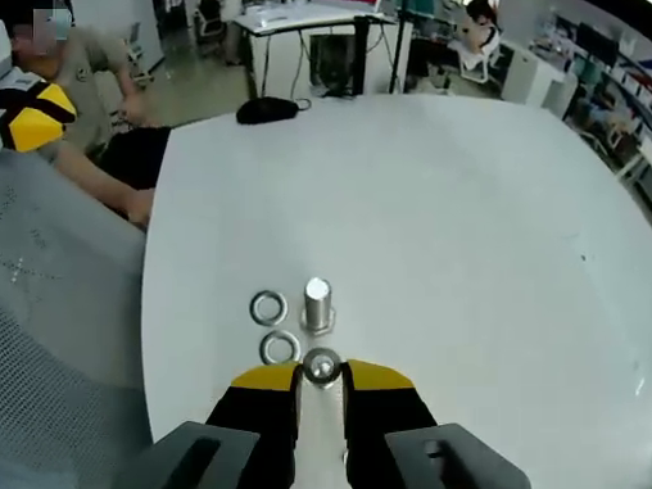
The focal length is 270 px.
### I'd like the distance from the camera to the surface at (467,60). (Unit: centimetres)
159.0 centimetres.

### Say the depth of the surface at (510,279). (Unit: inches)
10.3 inches.

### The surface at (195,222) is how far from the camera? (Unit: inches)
11.8 inches.

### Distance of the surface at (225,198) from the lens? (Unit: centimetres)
32.3 centimetres.

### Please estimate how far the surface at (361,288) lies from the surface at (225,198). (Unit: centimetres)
20.1 centimetres.

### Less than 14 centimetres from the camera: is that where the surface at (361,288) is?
No.

